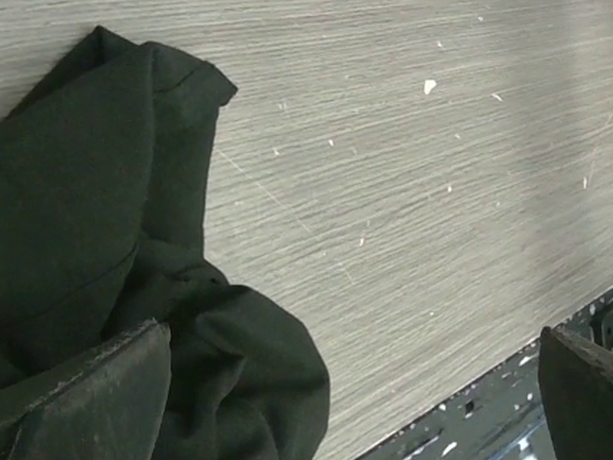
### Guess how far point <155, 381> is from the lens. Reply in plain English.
The z-distance from the camera to point <155, 381> is 14.0 cm.

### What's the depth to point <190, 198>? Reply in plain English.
The camera's distance to point <190, 198> comes out to 26.0 cm.

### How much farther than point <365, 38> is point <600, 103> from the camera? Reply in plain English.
Behind point <365, 38>, at a greater camera distance, sits point <600, 103>, by 14.5 cm.

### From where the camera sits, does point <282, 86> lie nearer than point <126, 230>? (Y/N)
N

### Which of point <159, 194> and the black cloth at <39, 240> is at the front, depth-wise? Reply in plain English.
Looking at point <159, 194> and the black cloth at <39, 240>, what sits nearer the lens is the black cloth at <39, 240>.

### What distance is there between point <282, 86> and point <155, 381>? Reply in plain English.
The straight-line distance between point <282, 86> and point <155, 381> is 20.1 cm.

